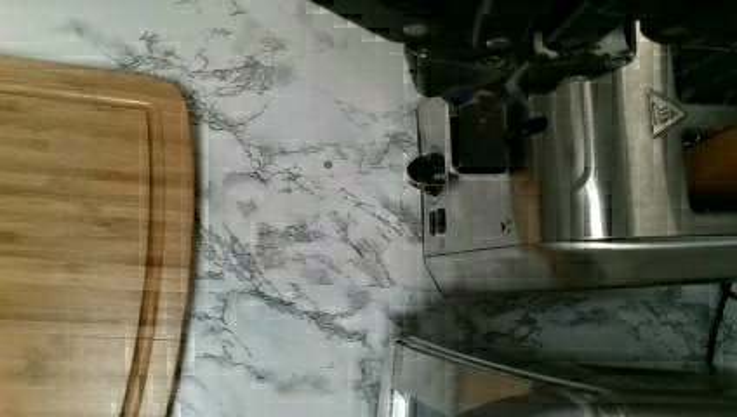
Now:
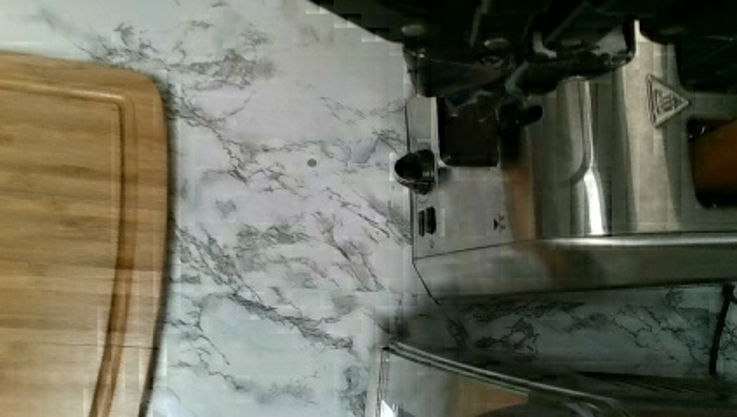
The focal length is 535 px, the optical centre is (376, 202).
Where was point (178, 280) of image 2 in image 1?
[203, 277]
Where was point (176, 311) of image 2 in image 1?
[202, 306]
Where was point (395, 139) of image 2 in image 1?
[406, 141]
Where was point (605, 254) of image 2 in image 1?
[605, 256]
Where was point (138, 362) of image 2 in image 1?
[167, 353]
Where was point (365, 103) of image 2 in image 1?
[378, 106]
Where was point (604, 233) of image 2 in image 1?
[604, 237]
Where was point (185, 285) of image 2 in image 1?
[209, 282]
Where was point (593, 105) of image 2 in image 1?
[594, 118]
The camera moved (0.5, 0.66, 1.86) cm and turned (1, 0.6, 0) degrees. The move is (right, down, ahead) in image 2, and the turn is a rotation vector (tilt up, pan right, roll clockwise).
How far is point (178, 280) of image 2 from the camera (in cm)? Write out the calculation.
Same point in image 1: (203, 277)
Lens distortion: small
With the camera's turn undone = (203, 277) rotated by (-1, -0.6, 0) degrees = (196, 287)
Disparity in x = 196 - 178 = 18 px
Pixels from centre = 196 - 376 = -180 px
Depth = (focal length * move right - pixels from centre * move ahead) / disparity = (535 * 0.5 - (-180) * 1.86) / 18 = (267.5 - (-334.8)) / 18 = 602.3 / 18 = 33.5 cm
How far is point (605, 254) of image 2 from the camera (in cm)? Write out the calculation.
Same point in image 1: (605, 256)
Lens distortion: small
With the camera's turn undone = (605, 256) rotated by (-1, -0.6, 0) degrees = (599, 265)
Disparity in y = 265 - 254 = 11 px
Pixels from centre = 265 - 202 = 63 px
Depth = (focal length * move down - pixels from centre * move ahead) / disparity = (535 * 0.66 - 63 * 1.86) / 11 = (353.1 - 117.18) / 11 = 235.92 / 11 = 21.4 cm
